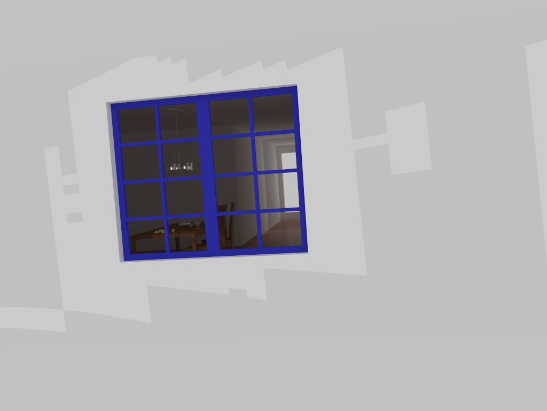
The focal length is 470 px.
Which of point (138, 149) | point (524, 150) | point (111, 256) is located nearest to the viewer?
point (524, 150)

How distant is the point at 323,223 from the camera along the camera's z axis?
400cm

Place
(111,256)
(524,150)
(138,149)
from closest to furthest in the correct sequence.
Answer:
(524,150) < (111,256) < (138,149)

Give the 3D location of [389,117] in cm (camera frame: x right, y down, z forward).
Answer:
(95, -72, 388)

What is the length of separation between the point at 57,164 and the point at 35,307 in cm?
136

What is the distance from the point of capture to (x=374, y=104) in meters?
3.89

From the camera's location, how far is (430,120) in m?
3.83

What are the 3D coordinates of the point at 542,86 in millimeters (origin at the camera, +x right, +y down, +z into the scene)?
(2106, -925, 3703)

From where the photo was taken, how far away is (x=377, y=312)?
3.98m

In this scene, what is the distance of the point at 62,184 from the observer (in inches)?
169

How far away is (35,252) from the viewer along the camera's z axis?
172 inches

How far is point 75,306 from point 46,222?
812mm

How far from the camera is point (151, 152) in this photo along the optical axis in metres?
9.58

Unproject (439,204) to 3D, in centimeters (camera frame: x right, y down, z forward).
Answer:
(136, -1, 386)

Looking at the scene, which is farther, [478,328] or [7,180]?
[7,180]

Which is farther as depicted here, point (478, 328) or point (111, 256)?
point (111, 256)

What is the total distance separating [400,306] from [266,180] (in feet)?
31.6

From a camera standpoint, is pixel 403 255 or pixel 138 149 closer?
pixel 403 255

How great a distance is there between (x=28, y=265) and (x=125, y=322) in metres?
1.06

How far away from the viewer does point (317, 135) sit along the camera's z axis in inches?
156

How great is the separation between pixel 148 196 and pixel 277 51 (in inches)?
249

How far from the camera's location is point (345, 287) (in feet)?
13.2

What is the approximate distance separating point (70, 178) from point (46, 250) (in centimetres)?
71
